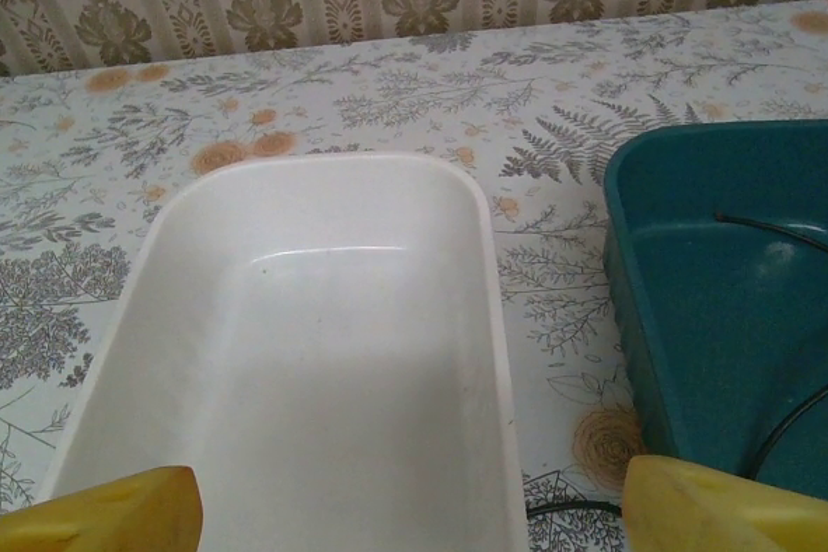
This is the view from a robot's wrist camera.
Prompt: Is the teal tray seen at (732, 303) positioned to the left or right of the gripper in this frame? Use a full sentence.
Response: Measured against the claw, the teal tray seen at (732, 303) lies right.

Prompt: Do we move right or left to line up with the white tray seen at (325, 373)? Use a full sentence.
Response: With the gripper as reference, the white tray seen at (325, 373) sits to the left.

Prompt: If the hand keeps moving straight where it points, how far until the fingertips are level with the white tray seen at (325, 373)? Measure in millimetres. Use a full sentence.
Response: Only counting the approach direction, the white tray seen at (325, 373) is forward of the fingertip plane by 161 millimeters.

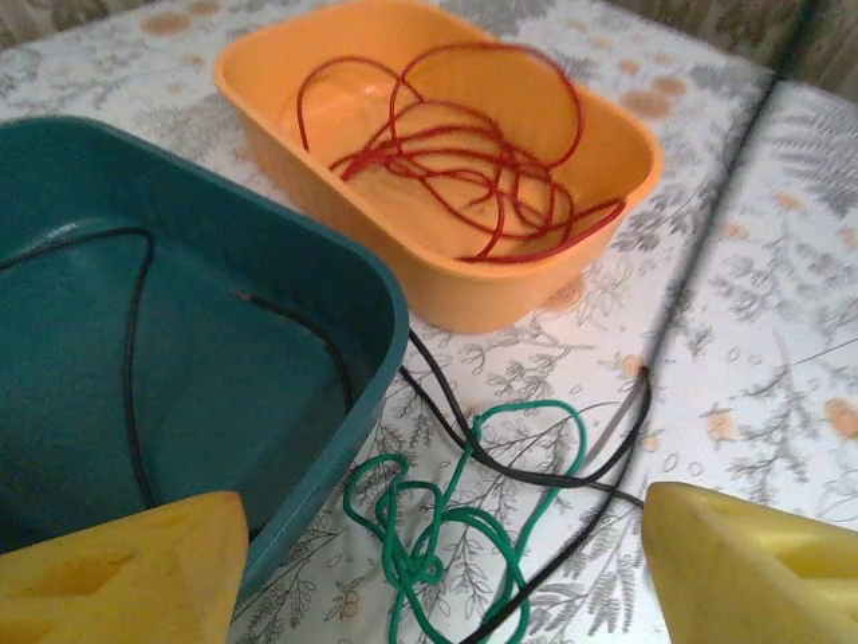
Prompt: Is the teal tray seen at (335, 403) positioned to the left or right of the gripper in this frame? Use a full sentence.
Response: Measured against the claw, the teal tray seen at (335, 403) lies left.

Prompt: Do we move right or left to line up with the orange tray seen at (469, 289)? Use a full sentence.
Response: With the gripper as reference, the orange tray seen at (469, 289) sits to the right.

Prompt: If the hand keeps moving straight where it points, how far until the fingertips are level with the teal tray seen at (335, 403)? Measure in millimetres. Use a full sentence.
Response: Only counting the approach direction, the teal tray seen at (335, 403) is forward of the fingertip plane by 134 millimeters.

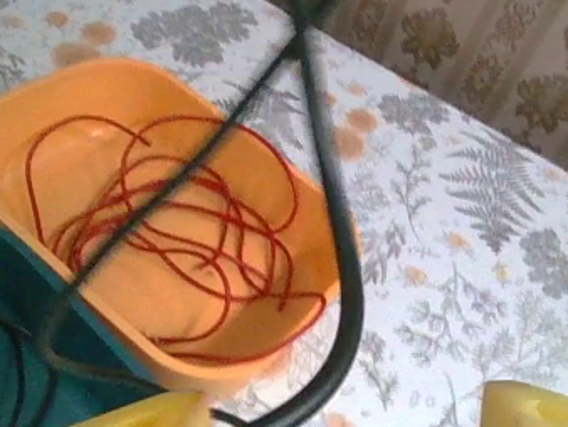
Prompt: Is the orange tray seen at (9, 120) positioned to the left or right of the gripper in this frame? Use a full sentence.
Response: Measured against the claw, the orange tray seen at (9, 120) lies left.

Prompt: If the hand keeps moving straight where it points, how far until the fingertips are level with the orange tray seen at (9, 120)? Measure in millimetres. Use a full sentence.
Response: Only counting the approach direction, the orange tray seen at (9, 120) is forward of the fingertip plane by 325 millimeters.

